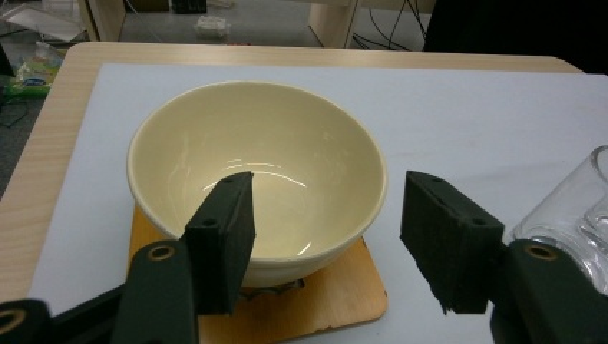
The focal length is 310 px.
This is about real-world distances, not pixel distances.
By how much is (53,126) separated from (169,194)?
6.90 inches

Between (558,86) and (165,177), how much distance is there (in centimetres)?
53.0

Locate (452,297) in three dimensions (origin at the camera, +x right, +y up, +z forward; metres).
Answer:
(0.036, -0.030, 0.075)

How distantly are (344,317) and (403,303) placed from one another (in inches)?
1.56

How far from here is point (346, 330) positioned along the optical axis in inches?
6.55

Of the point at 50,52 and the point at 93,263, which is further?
the point at 50,52

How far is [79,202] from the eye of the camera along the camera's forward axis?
0.191 meters

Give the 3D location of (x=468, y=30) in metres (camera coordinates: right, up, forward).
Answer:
(0.744, 0.639, 1.388)

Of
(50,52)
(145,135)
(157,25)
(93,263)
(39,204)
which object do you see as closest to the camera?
(145,135)

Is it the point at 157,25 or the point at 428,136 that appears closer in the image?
the point at 428,136

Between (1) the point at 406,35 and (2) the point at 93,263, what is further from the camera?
(1) the point at 406,35

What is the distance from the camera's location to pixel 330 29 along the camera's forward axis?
184.5cm

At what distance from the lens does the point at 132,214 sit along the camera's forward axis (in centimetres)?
19.2

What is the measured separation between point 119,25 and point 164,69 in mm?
1741

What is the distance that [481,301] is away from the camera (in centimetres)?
7.4

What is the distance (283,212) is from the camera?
198 millimetres

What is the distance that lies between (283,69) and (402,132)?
0.145m

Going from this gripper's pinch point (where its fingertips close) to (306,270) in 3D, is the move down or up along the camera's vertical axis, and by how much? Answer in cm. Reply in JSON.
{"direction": "down", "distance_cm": 3.3}

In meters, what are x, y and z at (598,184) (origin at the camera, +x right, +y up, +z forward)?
(0.150, -0.006, 0.156)

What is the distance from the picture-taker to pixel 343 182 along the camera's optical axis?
185mm

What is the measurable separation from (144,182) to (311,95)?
10.6 cm

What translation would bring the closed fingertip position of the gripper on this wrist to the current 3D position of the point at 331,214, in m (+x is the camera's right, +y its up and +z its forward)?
(0.008, -0.017, 0.072)

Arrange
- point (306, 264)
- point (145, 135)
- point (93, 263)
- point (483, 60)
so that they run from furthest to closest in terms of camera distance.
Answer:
point (483, 60)
point (93, 263)
point (145, 135)
point (306, 264)

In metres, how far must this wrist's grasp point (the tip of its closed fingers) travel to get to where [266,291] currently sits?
0.085

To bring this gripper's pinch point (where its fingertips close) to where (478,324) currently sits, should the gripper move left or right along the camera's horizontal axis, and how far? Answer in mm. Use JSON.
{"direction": "right", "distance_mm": 93}

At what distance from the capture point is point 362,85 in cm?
34.6

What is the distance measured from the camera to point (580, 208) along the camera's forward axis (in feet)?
0.542
